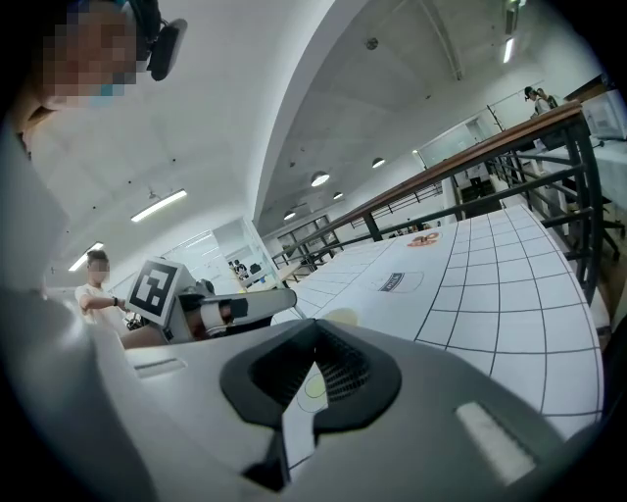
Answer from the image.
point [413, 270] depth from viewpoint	0.366 m
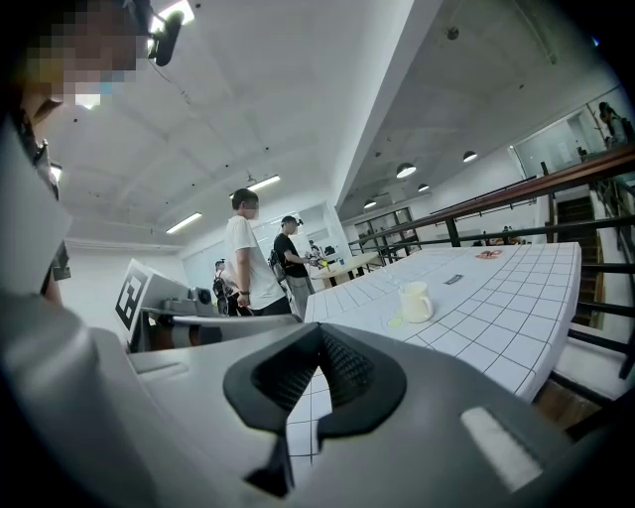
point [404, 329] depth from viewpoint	0.327 m
